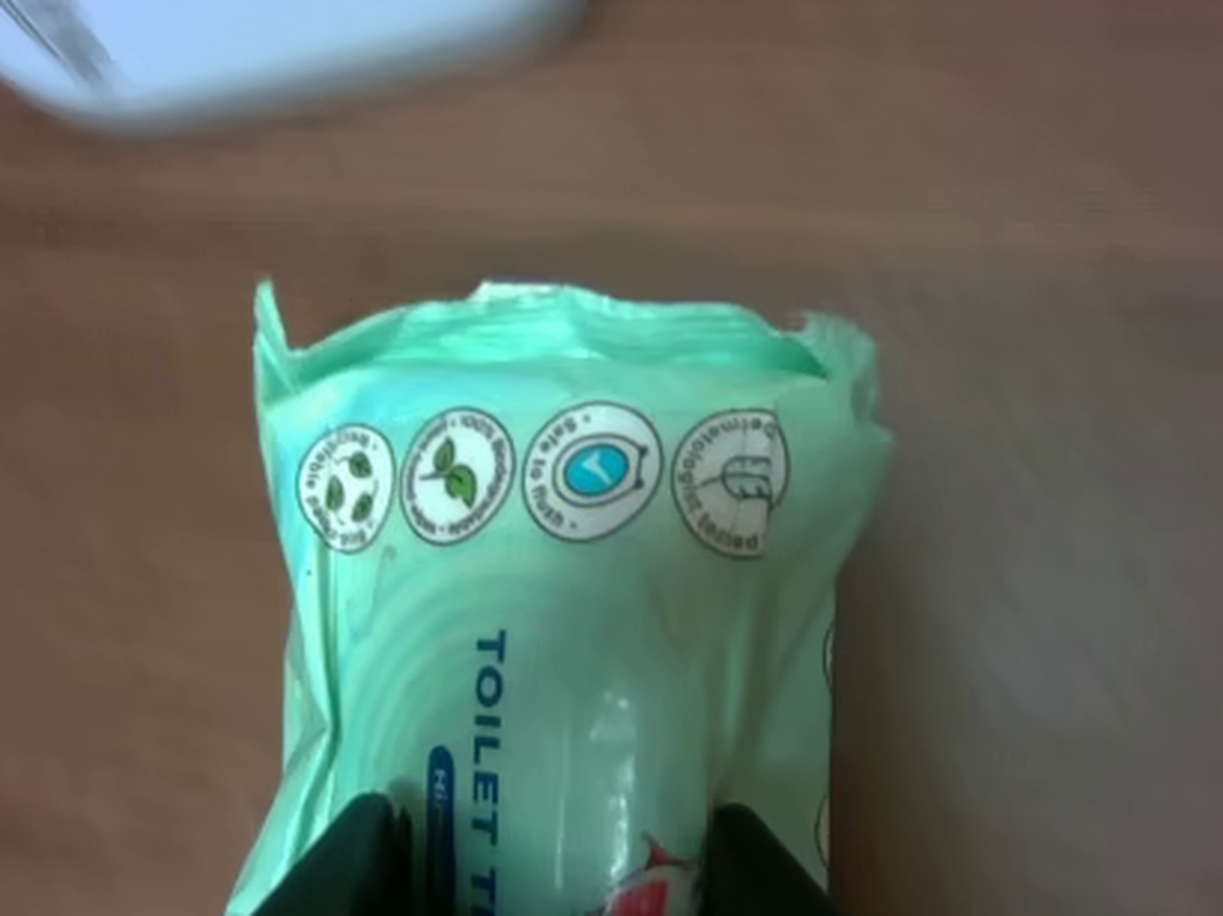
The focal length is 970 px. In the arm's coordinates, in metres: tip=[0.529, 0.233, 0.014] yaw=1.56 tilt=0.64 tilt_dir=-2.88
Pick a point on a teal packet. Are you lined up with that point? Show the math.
Teal packet: pixel (577, 466)
Spot straight below the gripper: (577, 852)
Gap right in the image ≈ 0.003 m
Gap up in the image ≈ 0.036 m
Image right, in the arm's axes = (cos(yaw), sin(yaw)) = (cos(1.56), sin(1.56)) = (0.011, 1.000)
Image up, in the arm's axes = (-sin(yaw), cos(yaw)) = (-1.000, 0.011)
Move = gap right · image right + gap up · image up = 0.003 · (0.011, 1.000) + 0.036 · (-1.000, 0.011) = (-0.036, 0.003) m
Goal = tip + move = (0.529, 0.233) + (-0.036, 0.003) = (0.493, 0.236) m
Distance to move = √((-0.036)² + 0.003²) = 0.036 m
Lined up (within 0.02 m)? 0.036 ≥ 0.02, so no
